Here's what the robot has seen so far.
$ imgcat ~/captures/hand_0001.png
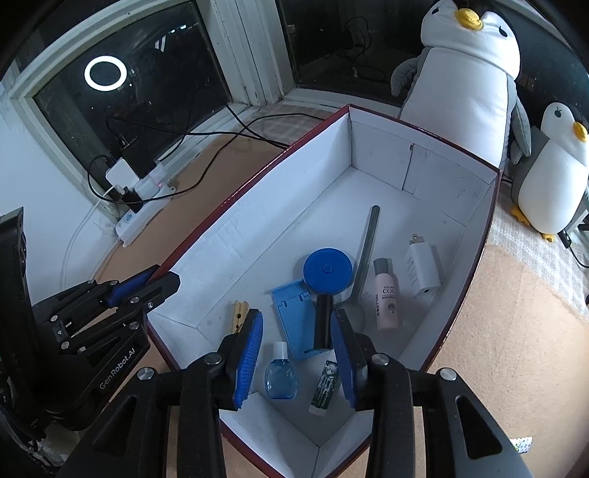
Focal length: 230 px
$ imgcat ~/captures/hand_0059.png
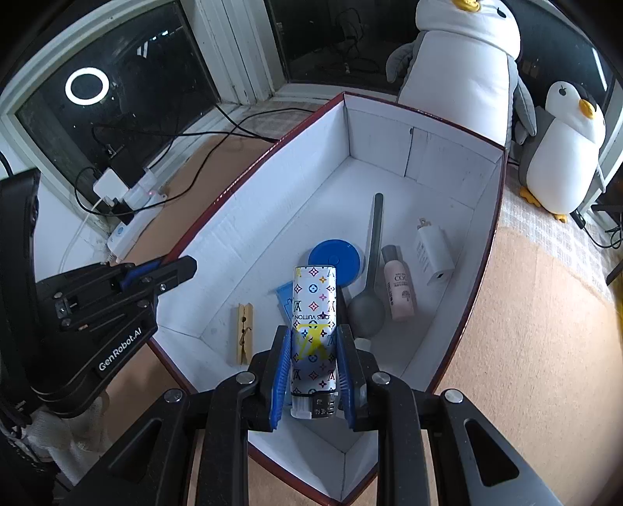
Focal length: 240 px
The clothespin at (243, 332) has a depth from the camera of 8.4 inches.
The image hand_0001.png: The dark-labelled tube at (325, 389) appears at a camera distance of 6.5 inches.
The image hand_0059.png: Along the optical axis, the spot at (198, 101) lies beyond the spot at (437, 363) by 10.9 inches.
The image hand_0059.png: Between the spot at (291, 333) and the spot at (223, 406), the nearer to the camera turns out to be the spot at (223, 406).
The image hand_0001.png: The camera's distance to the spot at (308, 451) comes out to 5.0 inches.
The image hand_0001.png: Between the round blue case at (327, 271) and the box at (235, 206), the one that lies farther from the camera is the round blue case.
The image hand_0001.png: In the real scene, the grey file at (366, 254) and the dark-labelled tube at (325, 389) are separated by 5.6 inches, point to point.
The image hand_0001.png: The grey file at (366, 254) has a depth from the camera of 9.4 inches.
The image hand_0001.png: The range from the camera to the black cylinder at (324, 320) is 8.0 inches.
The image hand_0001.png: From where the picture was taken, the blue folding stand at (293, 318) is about 8.5 inches away.
